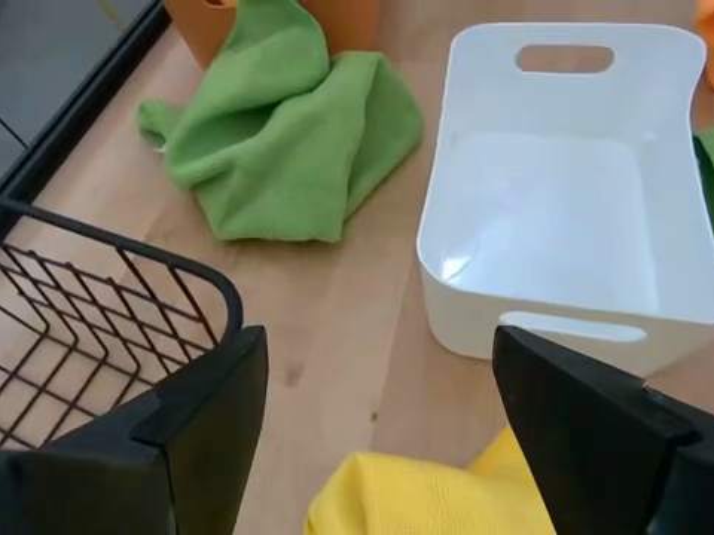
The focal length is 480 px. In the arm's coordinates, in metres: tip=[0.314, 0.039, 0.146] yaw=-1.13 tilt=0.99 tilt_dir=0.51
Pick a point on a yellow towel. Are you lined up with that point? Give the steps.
Yellow towel: pixel (388, 495)
Going straight down, the gripper lands at: (387, 487)
Error right in the image ≈ 0.000 m
Error up in the image ≈ -0.002 m
Image right, in the arm's axes = (cos(yaw), sin(yaw)) = (cos(-1.13), sin(-1.13)) = (0.427, -0.904)
Image up, in the arm's axes = (-sin(yaw), cos(yaw)) = (0.904, 0.427)
Move = error right · image right + error up · image up = 0.000 · (0.427, -0.904) + (-0.002) · (0.904, 0.427) = (-0.002, -0.001) m
Goal = tip + move = (0.314, 0.039) + (-0.002, -0.001) = (0.312, 0.038) m
Distance to move = √((-0.002)² + (-0.001)²) = 0.002 m
Lined up (within 0.02 m)? 0.002 < 0.02, so yes
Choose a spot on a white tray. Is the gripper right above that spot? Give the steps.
White tray: pixel (567, 251)
Going straight down, the gripper lands at: (387, 487)
Error right in the image ≈ 0.118 m
Error up in the image ≈ 0.138 m
Image right, in the arm's axes = (cos(yaw), sin(yaw)) = (cos(-1.13), sin(-1.13)) = (0.427, -0.904)
Image up, in the arm's axes = (-sin(yaw), cos(yaw)) = (0.904, 0.427)
Move = error right · image right + error up · image up = 0.118 · (0.427, -0.904) + 0.138 · (0.904, 0.427) = (0.175, -0.048) m
Goal = tip + move = (0.314, 0.039) + (0.175, -0.048) = (0.489, -0.009) m
Distance to move = √(0.175² + (-0.048)²) = 0.181 m
Lined up (within 0.02 m)? 0.181 ≥ 0.02, so no
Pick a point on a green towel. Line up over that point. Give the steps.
Green towel: pixel (296, 127)
Going straight down, the gripper lands at: (387, 487)
Error right in the image ≈ -0.045 m
Error up in the image ≈ 0.206 m
Image right, in the arm's axes = (cos(yaw), sin(yaw)) = (cos(-1.13), sin(-1.13)) = (0.427, -0.904)
Image up, in the arm's axes = (-sin(yaw), cos(yaw)) = (0.904, 0.427)
Move = error right · image right + error up · image up = -0.045 · (0.427, -0.904) + 0.206 · (0.904, 0.427) = (0.167, 0.129) m
Goal = tip + move = (0.314, 0.039) + (0.167, 0.129) = (0.481, 0.168) m
Distance to move = √(0.167² + 0.129²) = 0.211 m
Lined up before moving (within 0.02 m)? 0.211 ≥ 0.02, so no
